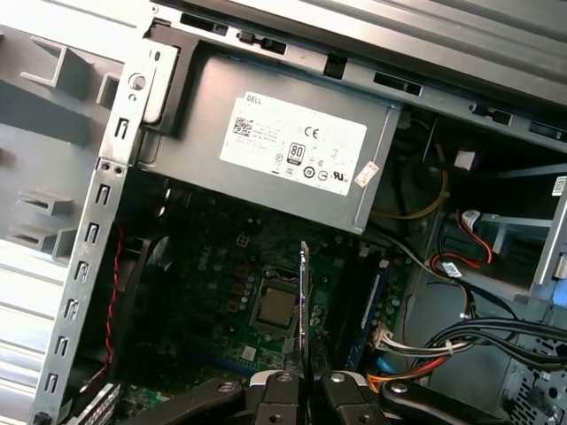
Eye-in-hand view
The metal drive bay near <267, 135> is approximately four centimetres in width.
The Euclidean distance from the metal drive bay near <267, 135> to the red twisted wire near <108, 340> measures fifteen centimetres.
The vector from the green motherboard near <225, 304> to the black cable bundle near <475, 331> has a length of twenty-three centimetres.
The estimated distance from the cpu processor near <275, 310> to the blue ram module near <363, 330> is nine centimetres.
